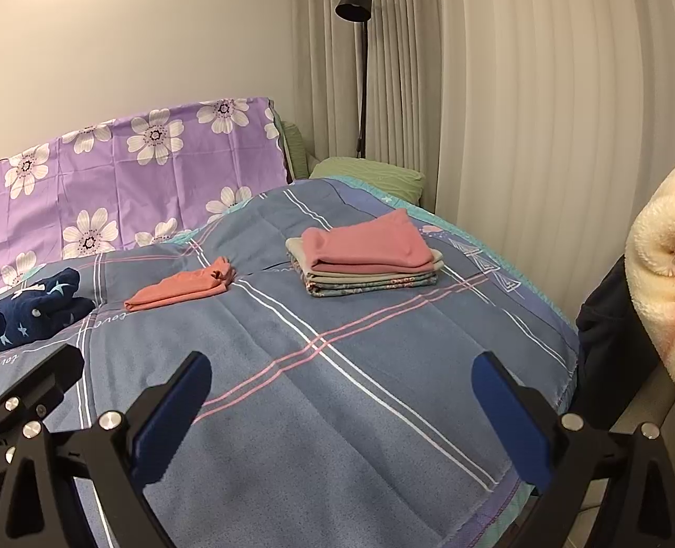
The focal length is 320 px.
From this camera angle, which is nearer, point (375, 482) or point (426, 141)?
point (375, 482)

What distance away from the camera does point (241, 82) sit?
135.0 cm

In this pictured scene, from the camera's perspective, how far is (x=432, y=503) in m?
0.21

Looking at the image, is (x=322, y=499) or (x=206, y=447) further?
(x=206, y=447)

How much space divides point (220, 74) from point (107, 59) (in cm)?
58.3

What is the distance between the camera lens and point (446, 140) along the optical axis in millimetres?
1008

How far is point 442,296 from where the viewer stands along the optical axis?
0.49 m

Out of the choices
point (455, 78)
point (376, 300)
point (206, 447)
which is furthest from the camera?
point (455, 78)

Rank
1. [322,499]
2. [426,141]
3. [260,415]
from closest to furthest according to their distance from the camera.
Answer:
[322,499], [260,415], [426,141]

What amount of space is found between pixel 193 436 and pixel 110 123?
4.163 ft

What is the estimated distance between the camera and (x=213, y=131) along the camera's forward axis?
3.881 ft

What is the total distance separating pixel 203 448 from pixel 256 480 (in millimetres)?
66

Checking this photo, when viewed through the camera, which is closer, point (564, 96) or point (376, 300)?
point (376, 300)

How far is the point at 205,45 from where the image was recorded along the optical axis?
115.6 centimetres

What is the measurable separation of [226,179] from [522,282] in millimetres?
1108

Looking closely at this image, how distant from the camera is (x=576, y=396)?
38.2 cm

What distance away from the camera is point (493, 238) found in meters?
1.00

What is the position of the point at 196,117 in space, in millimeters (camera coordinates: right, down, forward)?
(-601, -657, 1147)

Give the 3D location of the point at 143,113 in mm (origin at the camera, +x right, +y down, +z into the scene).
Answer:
(-800, -649, 1021)

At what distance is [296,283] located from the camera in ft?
1.70

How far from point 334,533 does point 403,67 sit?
127.8 cm

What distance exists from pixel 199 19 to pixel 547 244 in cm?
176.0

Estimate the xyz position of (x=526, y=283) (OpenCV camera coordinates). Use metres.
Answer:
(0.436, 0.025, 0.649)
